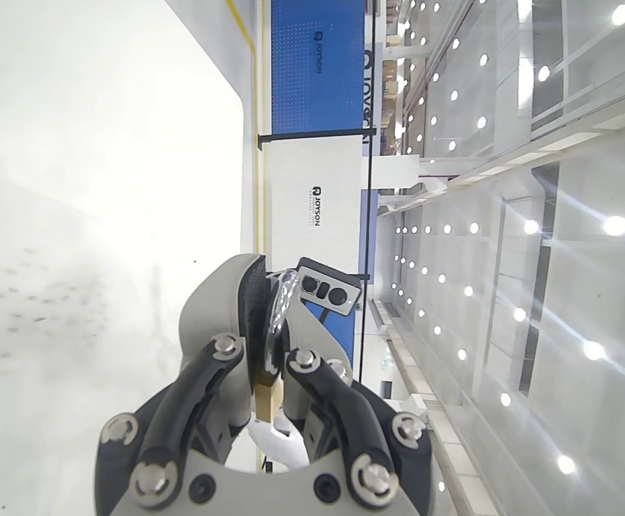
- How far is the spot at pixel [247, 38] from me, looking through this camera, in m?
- ~2.592 m.
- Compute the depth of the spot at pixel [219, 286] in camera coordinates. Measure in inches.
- ~4.0 in.
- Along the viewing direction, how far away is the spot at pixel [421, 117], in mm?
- ~6393 mm.
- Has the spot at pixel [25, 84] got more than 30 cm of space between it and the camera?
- No.
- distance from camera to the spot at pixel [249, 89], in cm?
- ~270.4 cm.
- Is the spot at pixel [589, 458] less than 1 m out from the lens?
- No.
